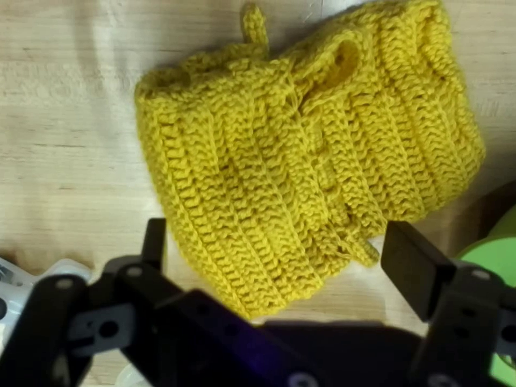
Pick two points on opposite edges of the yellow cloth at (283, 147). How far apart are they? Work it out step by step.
Real size ~ 19.3 cm
Opposite edges: (159, 203), (459, 70)
Size in pixels = sqrt((459 - 159)**2 + (203 - 70)**2) = 328 px
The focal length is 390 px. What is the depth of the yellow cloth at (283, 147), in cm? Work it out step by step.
Depth = focal length * real size / size in pixels = 390 * 19.3 / 328 = 22.9 cm
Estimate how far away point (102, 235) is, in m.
0.28
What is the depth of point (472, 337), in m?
0.08
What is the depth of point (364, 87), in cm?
23.1
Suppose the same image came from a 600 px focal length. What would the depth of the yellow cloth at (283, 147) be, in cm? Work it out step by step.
Depth = focal length * real size / size in pixels = 600 * 19.3 / 328 = 35.3 cm
